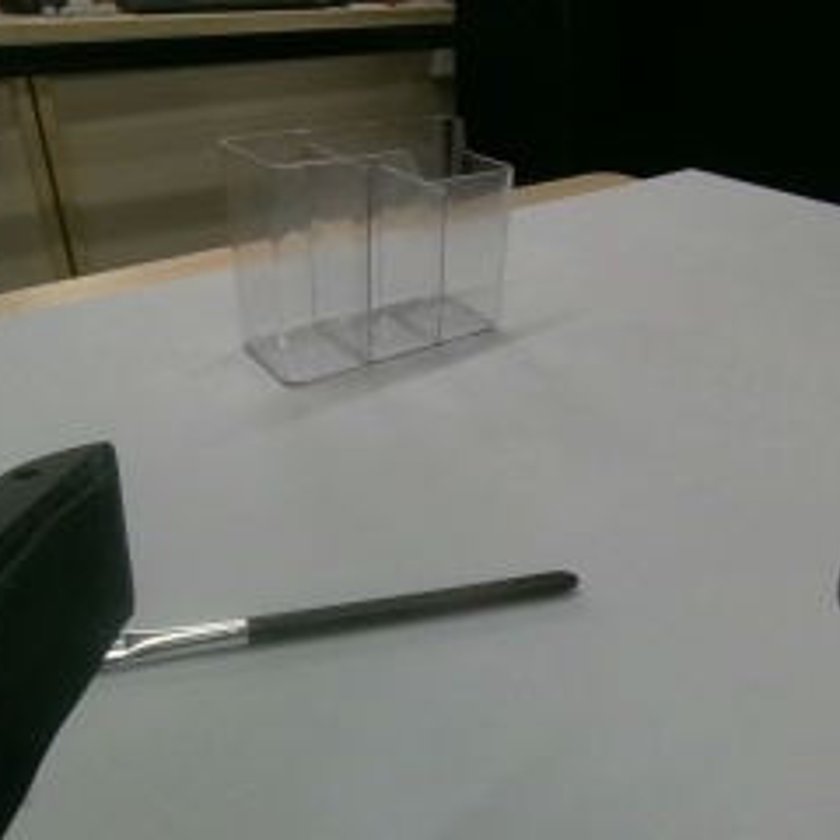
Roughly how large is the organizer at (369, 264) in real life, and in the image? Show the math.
Physical span ≈ 13.2 cm
Edge pixels: (232, 263), (504, 238)
Span in pixels = √((504 - 232)² + (263 - 238)²) = 273 px
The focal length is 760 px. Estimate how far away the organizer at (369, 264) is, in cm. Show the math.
Depth = focal length · physical span / span in pixels = 760 · 13.2 / 273 = 36.7 cm
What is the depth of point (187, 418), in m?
0.326
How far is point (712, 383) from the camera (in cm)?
36.0
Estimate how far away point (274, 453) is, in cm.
30.4
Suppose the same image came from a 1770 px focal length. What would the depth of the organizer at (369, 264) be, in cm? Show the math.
Depth = focal length · physical span / span in pixels = 1770 · 13.2 / 273 = 85.6 cm
